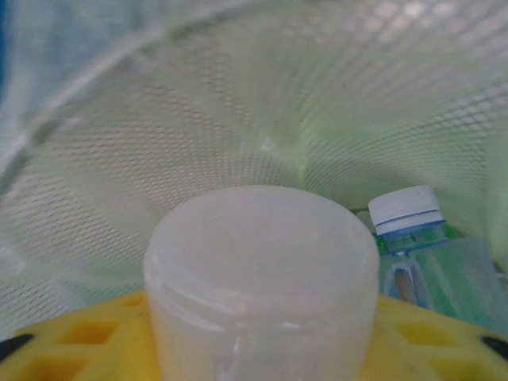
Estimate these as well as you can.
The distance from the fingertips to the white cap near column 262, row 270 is 3.7 cm.
